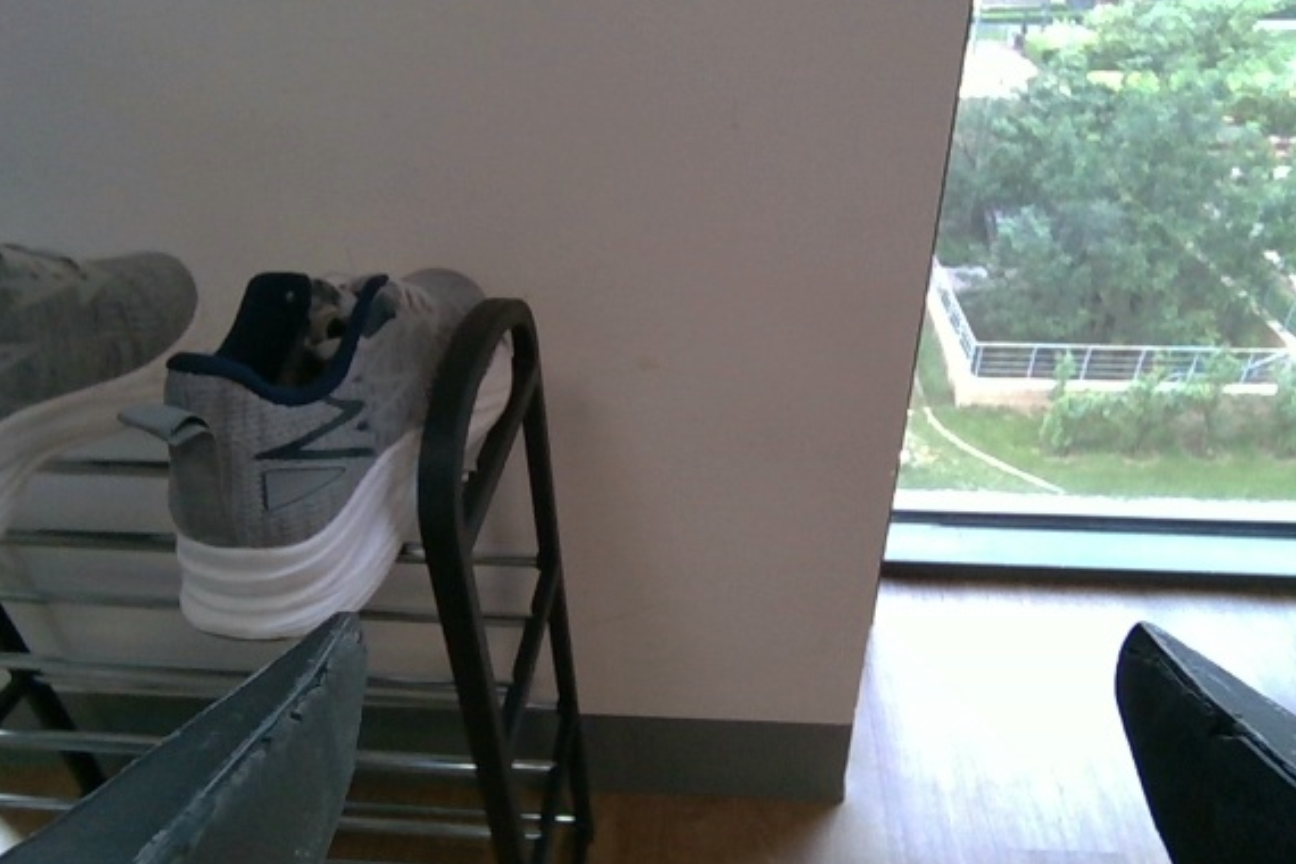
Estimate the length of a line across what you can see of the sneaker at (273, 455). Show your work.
True size ≈ 15.6 cm
Opposite edges: (223, 636), (323, 281)
Size in the image = √((323 − 223)² + (636 − 281)²) = 369 px
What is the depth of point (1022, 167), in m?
0.896
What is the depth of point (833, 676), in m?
0.745
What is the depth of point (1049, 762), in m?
0.937
